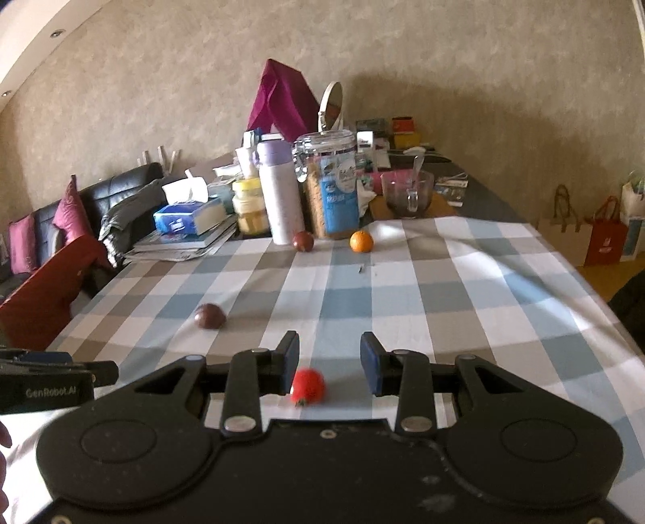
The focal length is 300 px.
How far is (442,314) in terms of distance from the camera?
335 mm

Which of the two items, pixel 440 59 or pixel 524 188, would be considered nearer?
pixel 440 59

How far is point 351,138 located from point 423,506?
508 mm

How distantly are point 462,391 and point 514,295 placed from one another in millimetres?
337

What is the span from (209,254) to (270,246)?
0.13 meters

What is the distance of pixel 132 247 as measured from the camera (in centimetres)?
76.9

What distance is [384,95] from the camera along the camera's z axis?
1365 mm

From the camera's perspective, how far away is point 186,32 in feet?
4.03

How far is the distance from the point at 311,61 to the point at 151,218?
1126 millimetres

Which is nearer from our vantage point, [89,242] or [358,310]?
[358,310]

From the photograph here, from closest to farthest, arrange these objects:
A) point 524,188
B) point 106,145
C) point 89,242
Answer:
point 89,242 < point 524,188 < point 106,145

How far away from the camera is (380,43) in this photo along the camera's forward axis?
4.011 feet

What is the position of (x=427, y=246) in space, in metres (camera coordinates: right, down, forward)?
(0.160, -0.030, 0.476)

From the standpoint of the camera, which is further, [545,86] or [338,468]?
[545,86]

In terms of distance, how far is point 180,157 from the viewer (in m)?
1.64

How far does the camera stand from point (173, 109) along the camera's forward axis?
149.0 cm

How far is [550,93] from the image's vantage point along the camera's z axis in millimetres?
1166

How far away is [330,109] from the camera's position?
78.3 centimetres

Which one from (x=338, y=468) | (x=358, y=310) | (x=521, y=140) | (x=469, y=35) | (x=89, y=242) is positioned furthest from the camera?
(x=521, y=140)

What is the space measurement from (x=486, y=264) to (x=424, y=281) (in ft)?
0.34

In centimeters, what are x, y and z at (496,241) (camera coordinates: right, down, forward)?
(29.1, -4.1, 46.9)

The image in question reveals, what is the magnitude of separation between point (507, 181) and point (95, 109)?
9.294ft

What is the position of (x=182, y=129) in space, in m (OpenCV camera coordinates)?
(-0.908, -0.830, 1.551)
